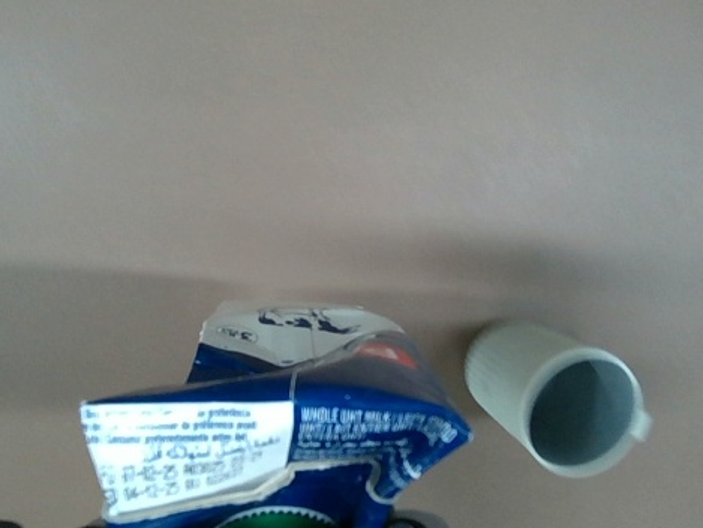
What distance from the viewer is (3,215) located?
0.364 m

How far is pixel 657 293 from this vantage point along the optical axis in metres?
0.470

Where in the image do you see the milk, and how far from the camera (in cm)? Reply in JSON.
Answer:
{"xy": [282, 437], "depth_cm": 10.3}

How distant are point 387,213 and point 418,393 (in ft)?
1.002

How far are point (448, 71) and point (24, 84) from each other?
27.5 centimetres

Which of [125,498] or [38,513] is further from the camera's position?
[38,513]

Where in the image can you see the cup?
(565, 405)

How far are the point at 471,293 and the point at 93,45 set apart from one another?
30.6cm

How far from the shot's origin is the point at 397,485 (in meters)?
0.112

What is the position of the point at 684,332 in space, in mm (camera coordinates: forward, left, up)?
(481, -273, -56)

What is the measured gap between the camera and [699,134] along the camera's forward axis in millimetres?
455

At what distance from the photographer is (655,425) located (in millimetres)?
491

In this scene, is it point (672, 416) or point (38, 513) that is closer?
point (38, 513)

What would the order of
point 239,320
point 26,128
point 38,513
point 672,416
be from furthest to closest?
point 672,416 > point 38,513 > point 26,128 > point 239,320

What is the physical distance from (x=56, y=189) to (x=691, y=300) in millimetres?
485

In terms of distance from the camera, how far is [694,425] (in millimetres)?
499

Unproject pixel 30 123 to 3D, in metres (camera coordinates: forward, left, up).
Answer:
(0.359, 0.201, 0.088)

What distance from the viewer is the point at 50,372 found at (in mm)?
384

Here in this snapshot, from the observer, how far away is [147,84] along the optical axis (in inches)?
14.57
